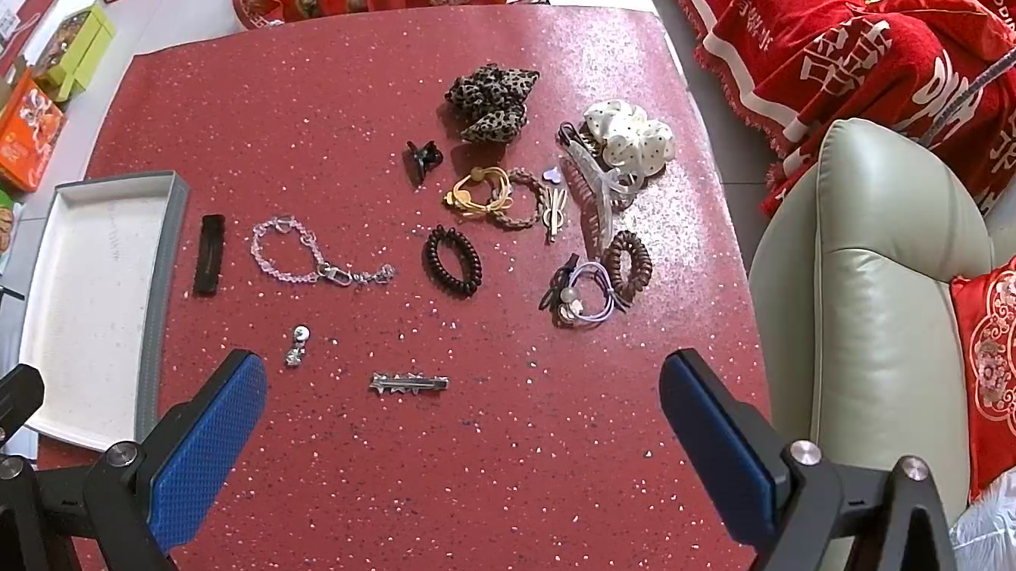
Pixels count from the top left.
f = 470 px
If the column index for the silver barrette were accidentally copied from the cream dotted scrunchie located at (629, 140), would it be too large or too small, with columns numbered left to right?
Too large.

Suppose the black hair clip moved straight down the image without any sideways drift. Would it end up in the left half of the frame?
Yes.

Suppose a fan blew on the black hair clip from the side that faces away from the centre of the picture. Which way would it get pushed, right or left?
Right.

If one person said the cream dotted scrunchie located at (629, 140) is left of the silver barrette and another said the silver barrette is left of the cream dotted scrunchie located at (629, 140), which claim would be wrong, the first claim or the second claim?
The first claim.

